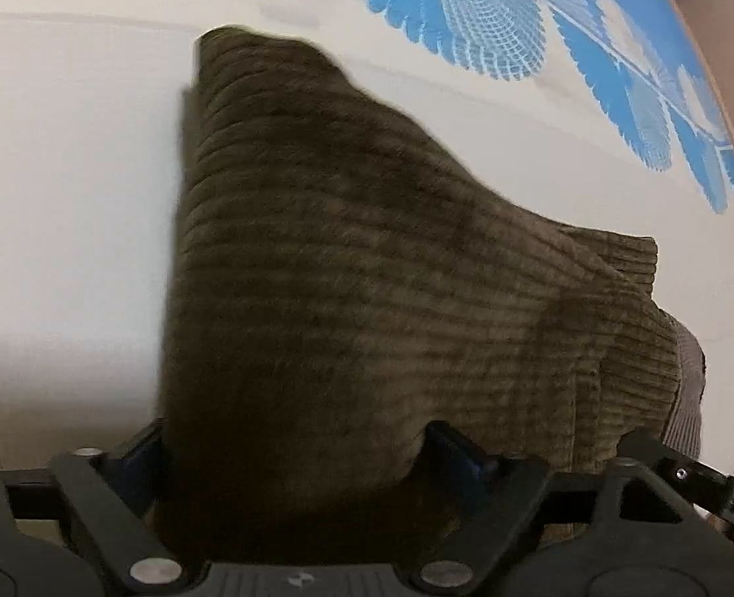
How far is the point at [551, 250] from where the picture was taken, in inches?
About 6.8 in.

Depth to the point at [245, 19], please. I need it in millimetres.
About 200 mm.

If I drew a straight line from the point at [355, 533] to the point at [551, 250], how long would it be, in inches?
About 4.7 in.

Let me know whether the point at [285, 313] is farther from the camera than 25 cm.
Nope.

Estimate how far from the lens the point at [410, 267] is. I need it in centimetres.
About 13.4 cm.

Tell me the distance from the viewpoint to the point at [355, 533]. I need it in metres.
About 0.127 m.

